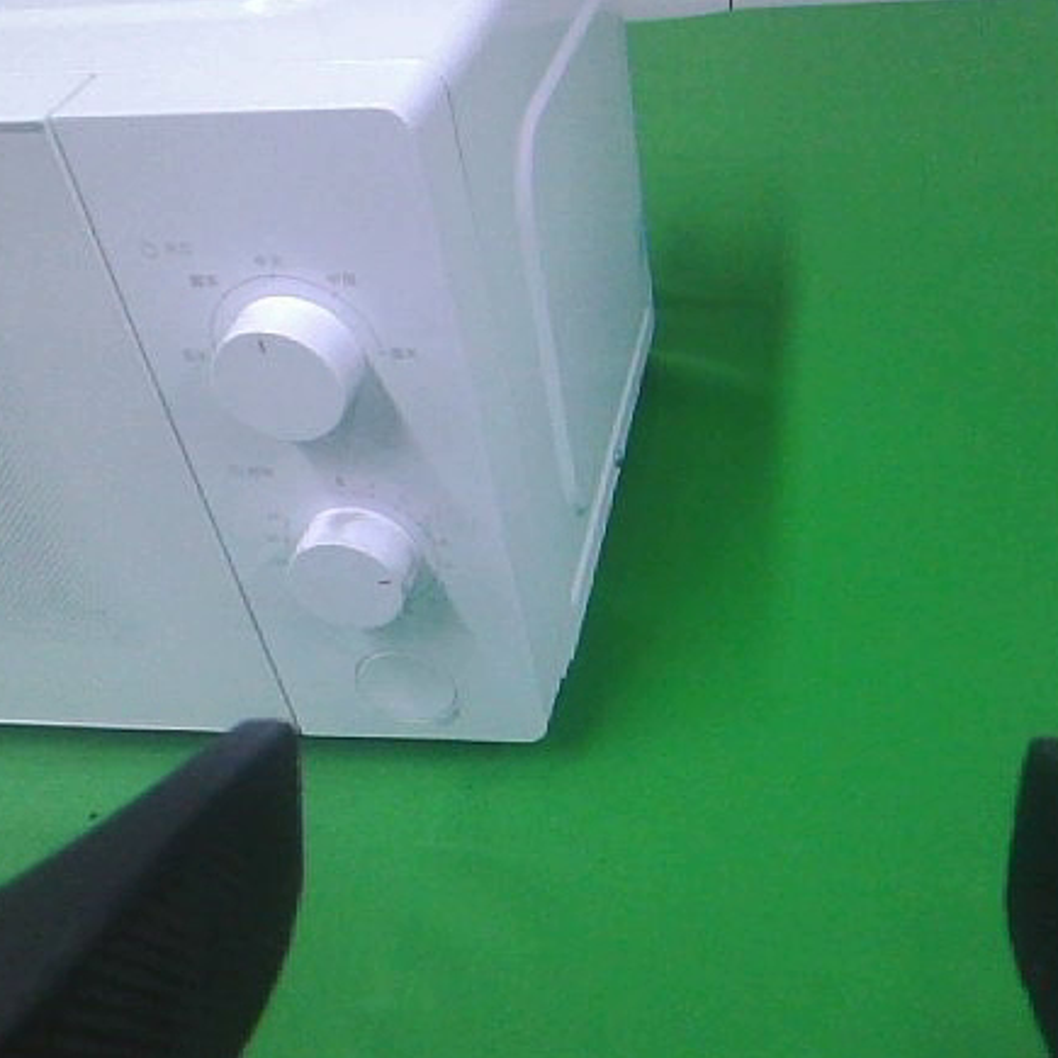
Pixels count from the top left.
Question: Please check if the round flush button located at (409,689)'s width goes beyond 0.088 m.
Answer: No.

